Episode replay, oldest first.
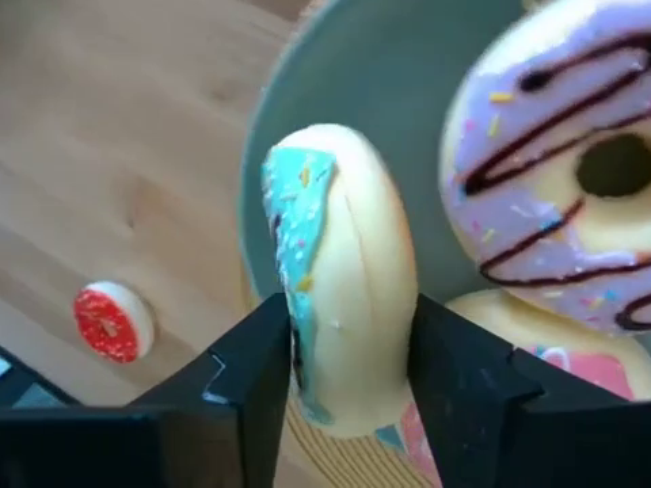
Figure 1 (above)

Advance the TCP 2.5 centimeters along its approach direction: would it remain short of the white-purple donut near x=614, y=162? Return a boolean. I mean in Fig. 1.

False

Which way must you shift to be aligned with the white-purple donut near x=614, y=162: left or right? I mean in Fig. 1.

Right

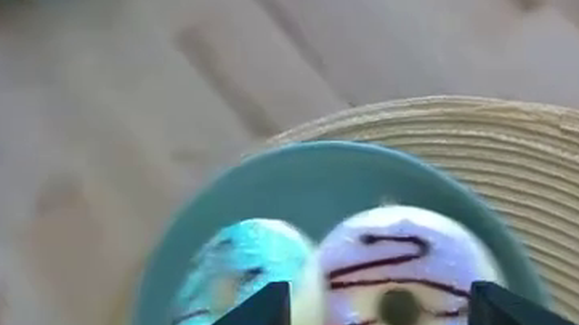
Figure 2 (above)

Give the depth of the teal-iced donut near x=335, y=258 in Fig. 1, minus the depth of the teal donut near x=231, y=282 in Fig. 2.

-10.9 centimeters

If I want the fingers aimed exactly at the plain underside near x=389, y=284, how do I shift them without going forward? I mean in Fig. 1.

0.5 centimeters to the right, then 1.7 centimeters up

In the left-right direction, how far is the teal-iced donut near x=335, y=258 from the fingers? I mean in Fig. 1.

0.6 centimeters to the left

